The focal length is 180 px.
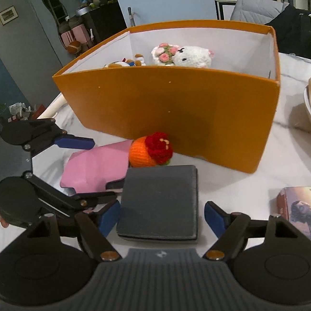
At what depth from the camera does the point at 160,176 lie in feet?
0.500

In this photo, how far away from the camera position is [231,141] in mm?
157

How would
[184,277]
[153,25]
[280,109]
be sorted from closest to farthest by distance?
[184,277] → [280,109] → [153,25]

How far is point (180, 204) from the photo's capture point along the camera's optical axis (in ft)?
0.422

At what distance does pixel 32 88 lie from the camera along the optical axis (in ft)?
5.694

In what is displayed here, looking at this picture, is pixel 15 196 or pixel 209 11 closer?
pixel 15 196

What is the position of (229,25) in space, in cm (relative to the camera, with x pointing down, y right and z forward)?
(-22.0, 12.1, 22.4)

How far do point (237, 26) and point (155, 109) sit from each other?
0.219 meters

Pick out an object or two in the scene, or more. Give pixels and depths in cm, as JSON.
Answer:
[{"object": "crocheted orange ball", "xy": [150, 150], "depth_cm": 18.5}, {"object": "orange box", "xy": [178, 107], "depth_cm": 16.0}, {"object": "dark grey box", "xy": [160, 201], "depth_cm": 13.5}, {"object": "wallet", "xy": [94, 167], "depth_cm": 21.5}]

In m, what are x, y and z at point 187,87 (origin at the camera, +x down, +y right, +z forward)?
(-0.055, 0.025, 0.136)

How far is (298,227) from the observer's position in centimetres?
11.1

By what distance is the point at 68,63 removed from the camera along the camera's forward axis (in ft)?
7.170

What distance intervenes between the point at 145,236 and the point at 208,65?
257mm

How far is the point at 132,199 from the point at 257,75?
301 mm

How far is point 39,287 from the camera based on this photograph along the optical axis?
1.33 inches

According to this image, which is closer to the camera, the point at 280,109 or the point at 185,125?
the point at 185,125

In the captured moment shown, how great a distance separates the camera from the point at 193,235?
0.111m

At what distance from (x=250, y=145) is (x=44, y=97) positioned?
8.117ft
